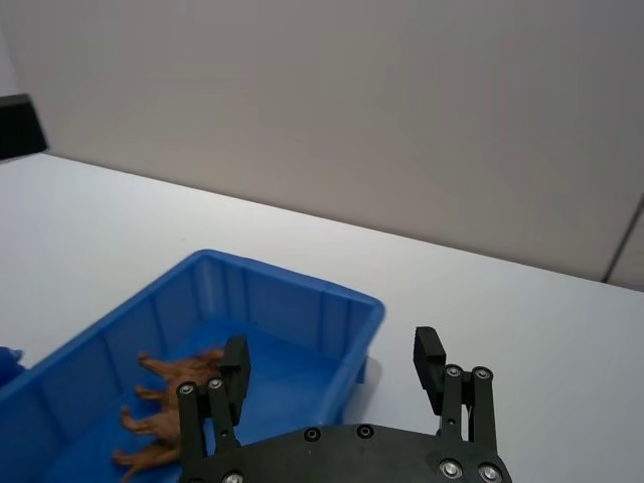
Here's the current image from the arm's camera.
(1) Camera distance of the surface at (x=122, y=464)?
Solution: 9.9 inches.
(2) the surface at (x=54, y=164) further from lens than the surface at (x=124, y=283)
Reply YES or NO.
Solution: YES.
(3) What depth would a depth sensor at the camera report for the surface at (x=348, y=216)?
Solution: 22.1 inches.
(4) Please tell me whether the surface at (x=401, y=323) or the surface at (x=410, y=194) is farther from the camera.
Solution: The surface at (x=410, y=194).
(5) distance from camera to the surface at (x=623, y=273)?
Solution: 17.7 inches.
